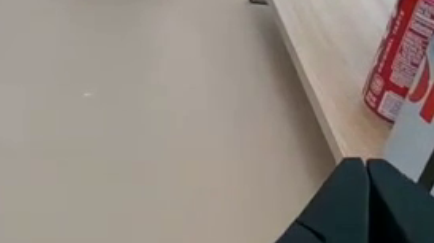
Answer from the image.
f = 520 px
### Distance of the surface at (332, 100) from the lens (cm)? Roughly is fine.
40 cm

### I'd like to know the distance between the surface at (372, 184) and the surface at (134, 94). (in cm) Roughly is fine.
37 cm

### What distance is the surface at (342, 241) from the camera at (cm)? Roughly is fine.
7 cm

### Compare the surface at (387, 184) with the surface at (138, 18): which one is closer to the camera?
The surface at (387, 184)

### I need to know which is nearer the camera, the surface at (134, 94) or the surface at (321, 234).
The surface at (321, 234)

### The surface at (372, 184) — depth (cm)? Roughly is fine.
9 cm

